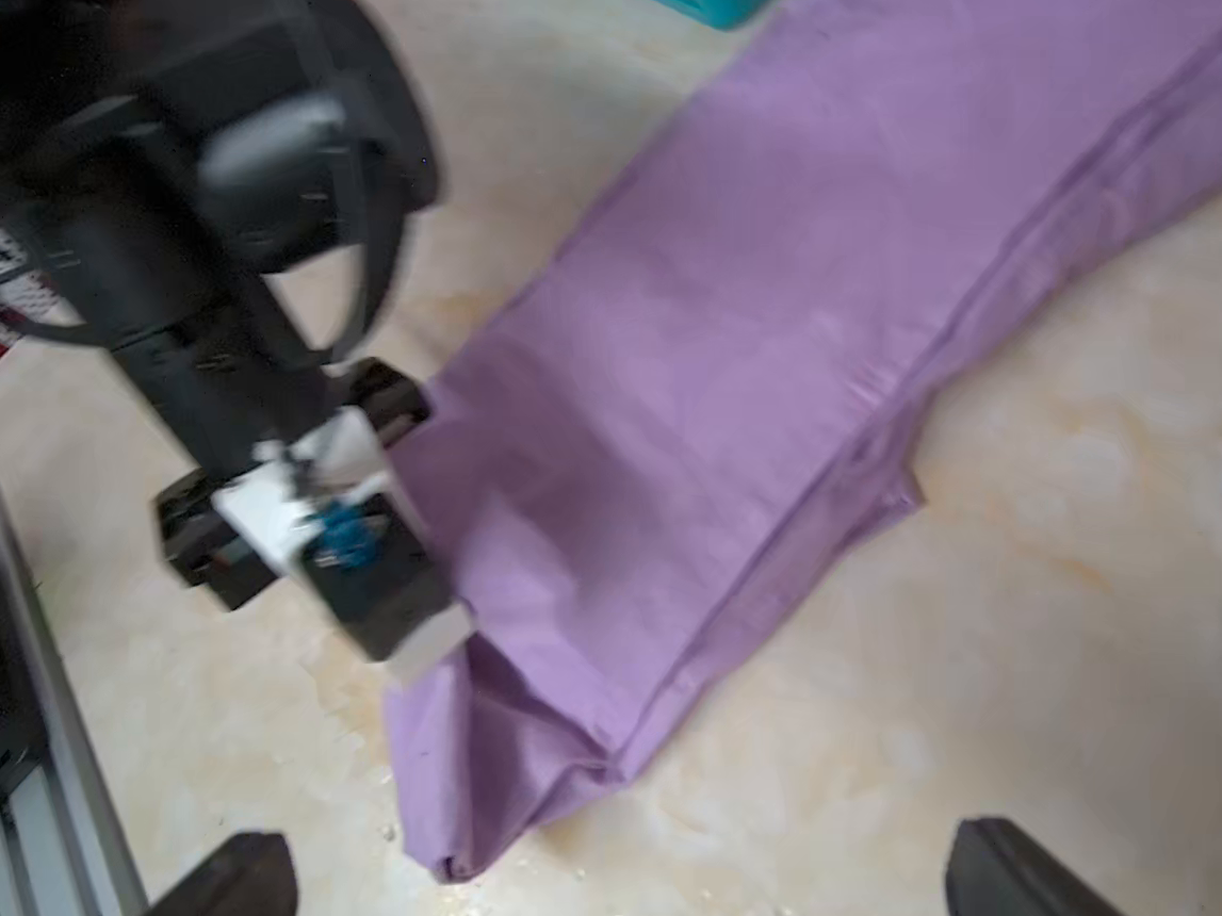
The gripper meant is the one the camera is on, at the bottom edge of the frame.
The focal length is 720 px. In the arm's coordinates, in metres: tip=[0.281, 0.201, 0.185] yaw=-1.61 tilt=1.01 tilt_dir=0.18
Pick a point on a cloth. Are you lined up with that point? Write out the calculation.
Cloth: pixel (779, 331)
Going straight down, the gripper lands at: (780, 900)
Offset right in the image ≈ 0.024 m
Offset up in the image ≈ 0.214 m
Image right, in the arm's axes = (cos(yaw), sin(yaw)) = (cos(-1.61), sin(-1.61)) = (-0.039, -0.999)
Image up, in the arm's axes = (-sin(yaw), cos(yaw)) = (0.999, -0.039)
Move = offset right × image right + offset up × image up = 0.024 × (-0.039, -0.999) + 0.214 × (0.999, -0.039) = (0.213, -0.032) m
New position = tip + move = (0.281, 0.201) + (0.213, -0.032) = (0.494, 0.169) m
Distance to move = √(0.213² + (-0.032)²) = 0.215 m
Lined up (within 0.02 m)? 0.215 ≥ 0.02, so no
